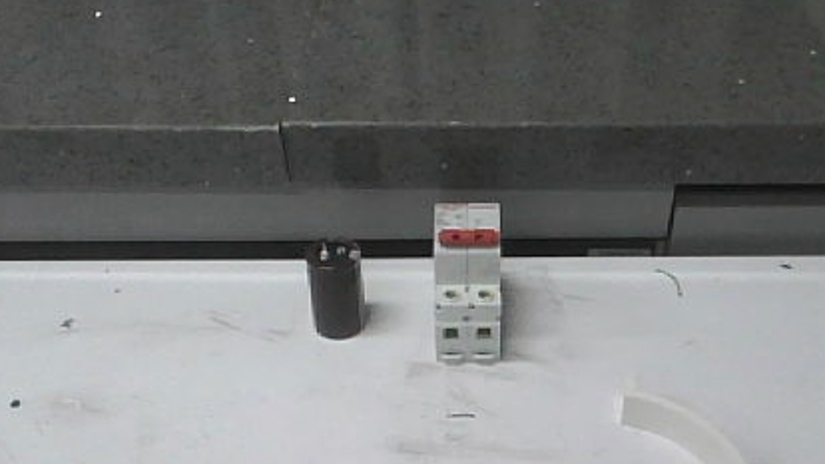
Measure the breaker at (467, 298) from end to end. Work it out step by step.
True span ~ 8.5 cm
Edge pixels: (467, 204), (467, 361)
Apparent span = 361 - 204 = 157 px
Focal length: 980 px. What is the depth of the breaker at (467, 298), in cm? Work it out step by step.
Distance from the camera = focal length * true span / apparent span = 980 * 8.5 / 157 = 53.1 cm
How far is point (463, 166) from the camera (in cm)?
55.8
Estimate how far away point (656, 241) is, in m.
0.609
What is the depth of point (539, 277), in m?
0.591
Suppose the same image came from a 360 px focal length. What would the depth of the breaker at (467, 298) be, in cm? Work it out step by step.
Distance from the camera = focal length * true span / apparent span = 360 * 8.5 / 157 = 19.5 cm
